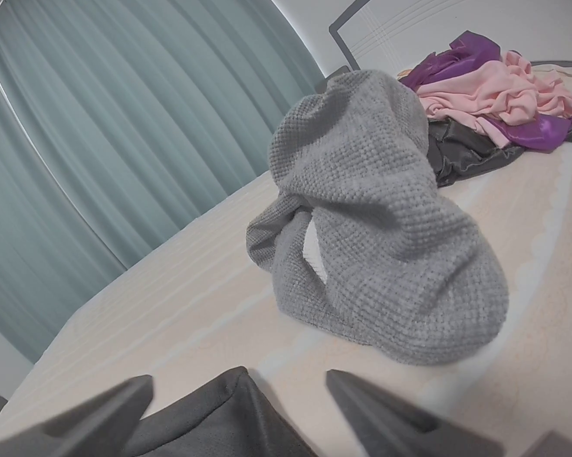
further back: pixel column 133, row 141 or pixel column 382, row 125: pixel column 133, row 141
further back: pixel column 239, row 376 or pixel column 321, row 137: pixel column 321, row 137
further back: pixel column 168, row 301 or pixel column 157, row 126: pixel column 157, row 126
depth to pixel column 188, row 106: 44.0 inches
